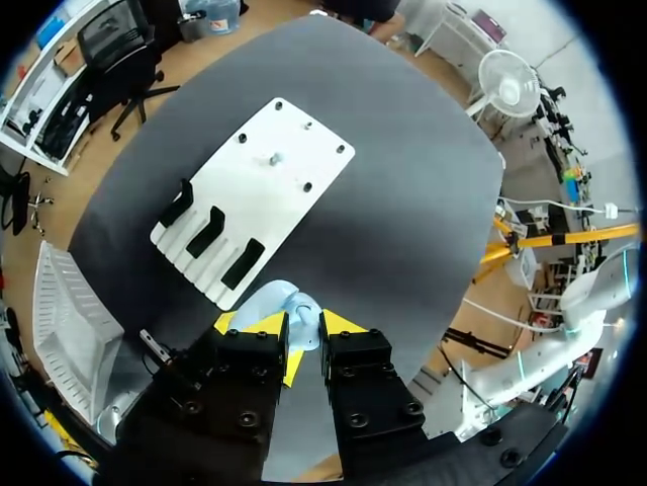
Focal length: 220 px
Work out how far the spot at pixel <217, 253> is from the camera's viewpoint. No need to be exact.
Depth: 10 in.
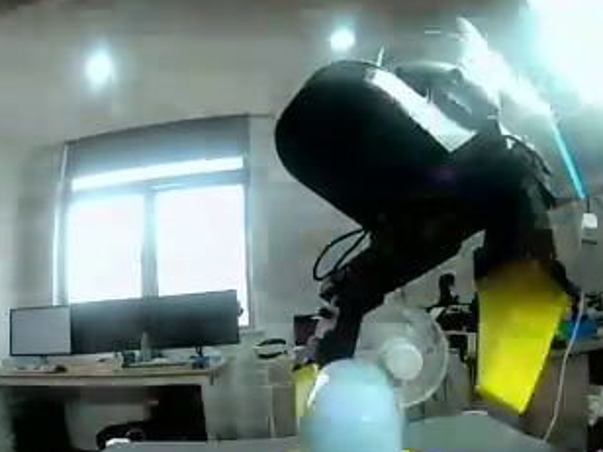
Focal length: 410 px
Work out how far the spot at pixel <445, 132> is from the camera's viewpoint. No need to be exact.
Depth: 7 in.
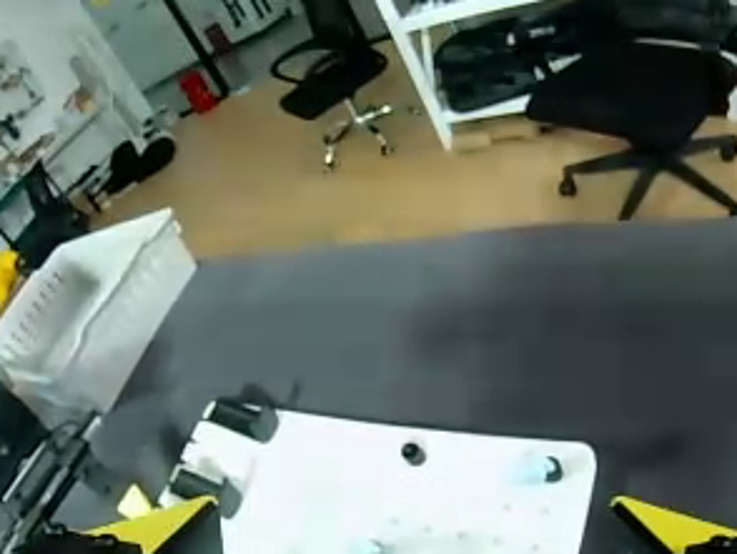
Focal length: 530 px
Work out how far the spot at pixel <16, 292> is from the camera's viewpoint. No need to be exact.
Depth: 100 in.
